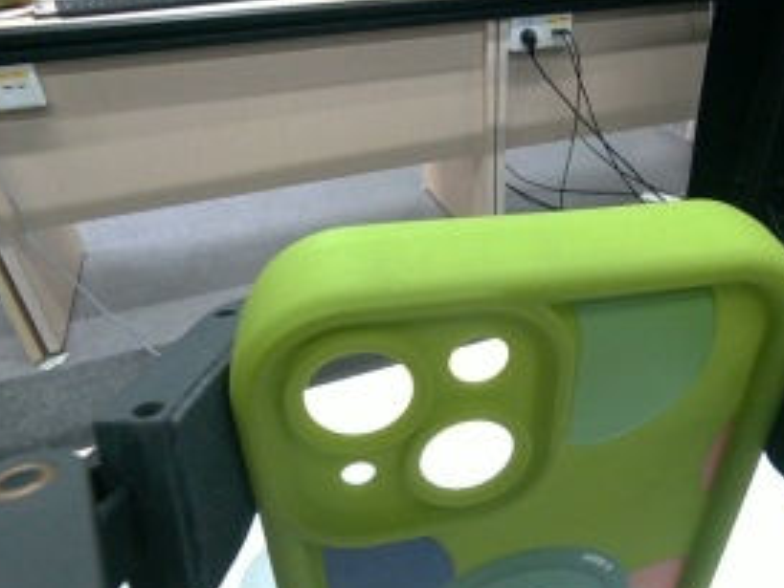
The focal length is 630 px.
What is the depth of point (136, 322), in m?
1.663
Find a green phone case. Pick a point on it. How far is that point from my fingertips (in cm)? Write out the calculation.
Where the fingertips would meet: at (522, 326), depth ≈ 11.4 cm
Green phone case: at (506, 491), depth ≈ 8.9 cm
Ahead = object depth − fingertip depth = 8.9 − 11.4 = -2.5 cm
Right of the fingertips ≈ -0.4 cm
Down from the fingertips ≈ 2.2 cm
Distance = √(ahead² + right² + down²) = √((-2.5)² + (-0.4)² + 2.2²) = 3.4 cm
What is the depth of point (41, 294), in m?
1.501
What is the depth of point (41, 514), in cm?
5.8
